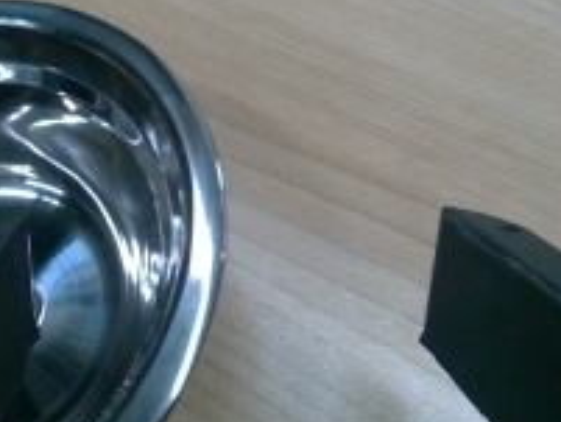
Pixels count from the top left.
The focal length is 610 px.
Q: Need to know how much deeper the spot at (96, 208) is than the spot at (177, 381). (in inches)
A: 2.3
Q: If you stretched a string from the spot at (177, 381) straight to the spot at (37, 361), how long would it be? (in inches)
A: 2.5
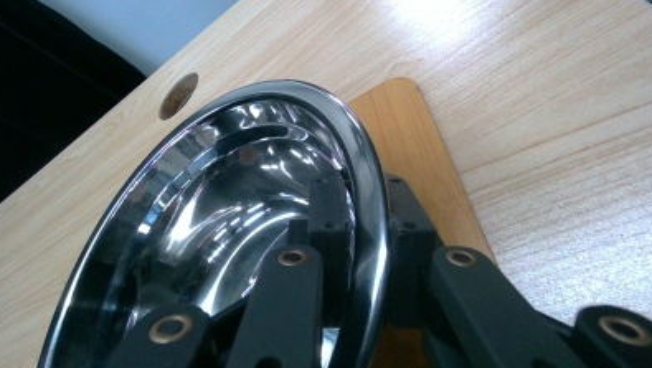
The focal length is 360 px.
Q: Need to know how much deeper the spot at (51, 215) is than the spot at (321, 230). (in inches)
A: 10.8
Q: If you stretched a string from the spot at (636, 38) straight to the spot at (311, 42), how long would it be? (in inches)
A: 6.3
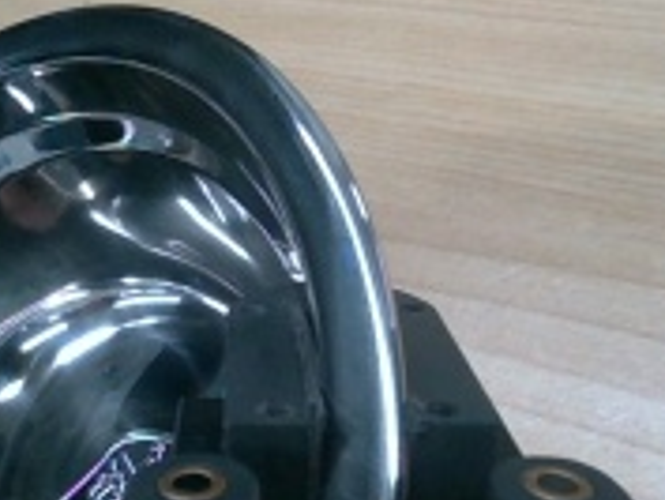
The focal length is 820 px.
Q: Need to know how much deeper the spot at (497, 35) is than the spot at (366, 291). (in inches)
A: 5.2
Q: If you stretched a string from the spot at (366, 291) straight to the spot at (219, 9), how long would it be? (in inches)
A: 8.9
